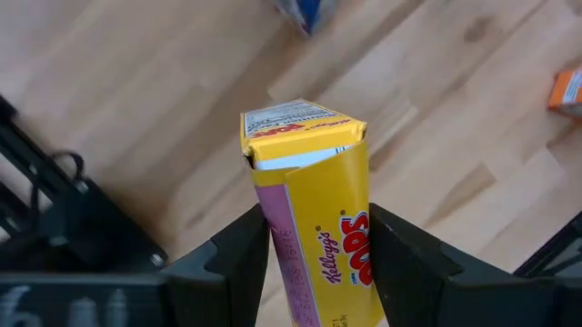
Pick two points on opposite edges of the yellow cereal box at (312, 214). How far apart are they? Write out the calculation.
True size ≈ 3.0 cm
Endpoints: (267, 219), (367, 210)
Apparent size = √((367 - 267)² + (219 - 210)²) = 100 px
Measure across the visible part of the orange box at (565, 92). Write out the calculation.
True size ≈ 4.9 cm
Endpoints: (565, 71), (565, 113)
Apparent size = 113 - 71 = 42 px
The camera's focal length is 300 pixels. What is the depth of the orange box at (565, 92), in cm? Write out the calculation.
Distance = focal length · true size / apparent size = 300 · 4.9 / 42 = 35.0 cm
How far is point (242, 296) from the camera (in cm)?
6.9
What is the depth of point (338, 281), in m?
0.092
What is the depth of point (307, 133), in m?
0.082
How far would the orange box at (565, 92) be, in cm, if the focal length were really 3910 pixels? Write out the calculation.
Distance = focal length · true size / apparent size = 3910 · 4.9 / 42 = 456.2 cm
